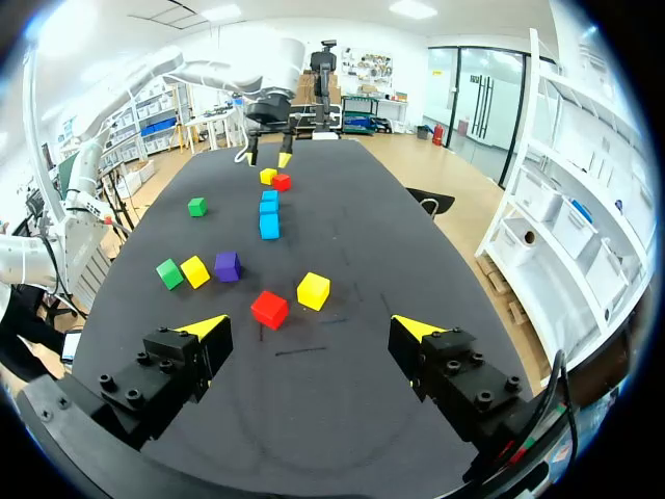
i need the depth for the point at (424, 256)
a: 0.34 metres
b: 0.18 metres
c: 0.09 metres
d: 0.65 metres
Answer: a
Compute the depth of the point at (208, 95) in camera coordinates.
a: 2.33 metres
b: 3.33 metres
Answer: b
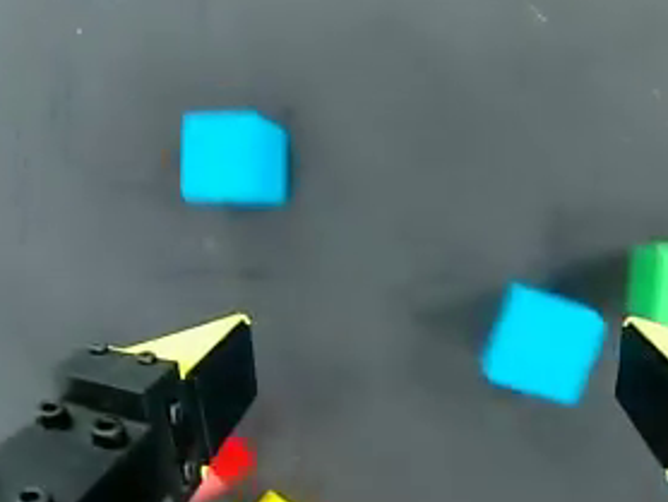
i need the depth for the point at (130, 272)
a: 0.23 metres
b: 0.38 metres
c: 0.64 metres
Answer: a
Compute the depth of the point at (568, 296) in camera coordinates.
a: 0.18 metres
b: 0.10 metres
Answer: a
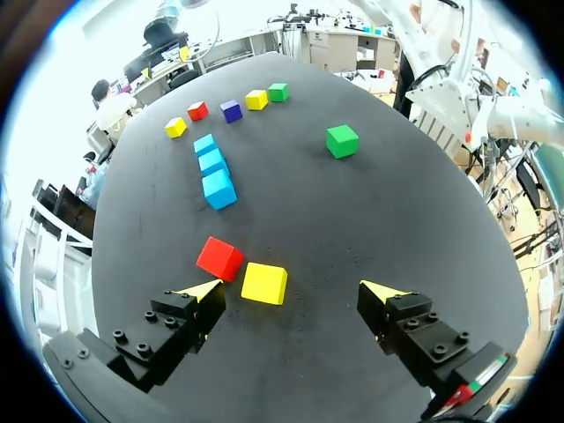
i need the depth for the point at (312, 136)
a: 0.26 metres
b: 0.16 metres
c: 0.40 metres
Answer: a
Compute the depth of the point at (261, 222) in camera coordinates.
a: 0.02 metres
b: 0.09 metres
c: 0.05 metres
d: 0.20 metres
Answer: d
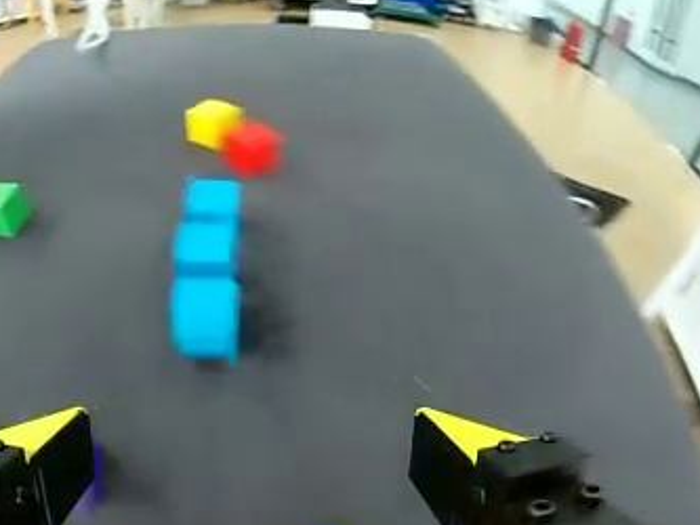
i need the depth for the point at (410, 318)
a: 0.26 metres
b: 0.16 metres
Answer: a
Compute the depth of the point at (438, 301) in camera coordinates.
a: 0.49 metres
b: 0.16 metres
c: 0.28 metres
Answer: c
